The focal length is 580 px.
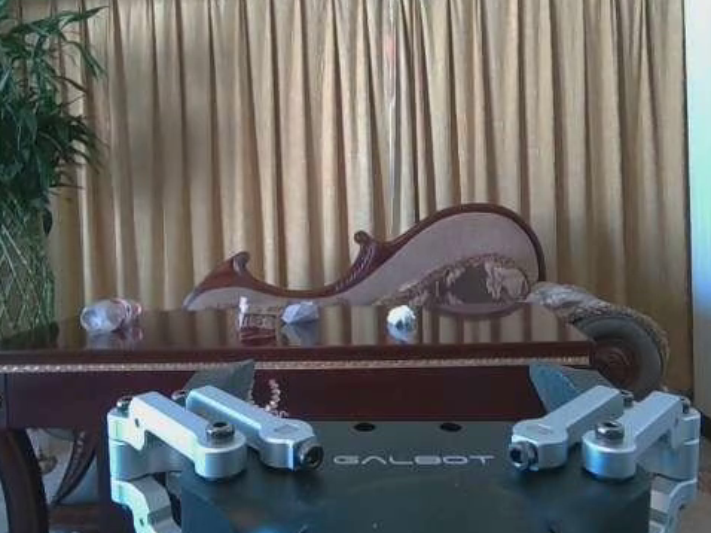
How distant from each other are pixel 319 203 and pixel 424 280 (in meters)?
1.041

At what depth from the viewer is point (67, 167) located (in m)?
3.275

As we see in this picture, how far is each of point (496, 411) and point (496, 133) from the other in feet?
7.832

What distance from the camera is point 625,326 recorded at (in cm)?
174.2

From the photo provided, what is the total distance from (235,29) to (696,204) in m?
2.528

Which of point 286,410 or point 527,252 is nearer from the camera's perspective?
point 286,410

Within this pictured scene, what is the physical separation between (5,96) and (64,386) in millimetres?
1916

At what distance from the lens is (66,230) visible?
10.962 feet

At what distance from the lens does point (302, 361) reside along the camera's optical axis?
3.538 ft

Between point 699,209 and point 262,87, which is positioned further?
point 262,87

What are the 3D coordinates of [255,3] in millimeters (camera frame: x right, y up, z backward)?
(-557, 1461, -3169)

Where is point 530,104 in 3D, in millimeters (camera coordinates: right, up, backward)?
(956, 884, -3123)

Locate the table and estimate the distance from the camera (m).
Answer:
[269,359], 1.083 m

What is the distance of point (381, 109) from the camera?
315.1 cm

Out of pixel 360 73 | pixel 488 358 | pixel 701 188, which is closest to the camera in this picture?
pixel 488 358

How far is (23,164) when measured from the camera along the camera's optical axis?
2.544 m

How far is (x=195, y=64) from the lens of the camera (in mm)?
3221

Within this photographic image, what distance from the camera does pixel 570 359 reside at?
40.43 inches
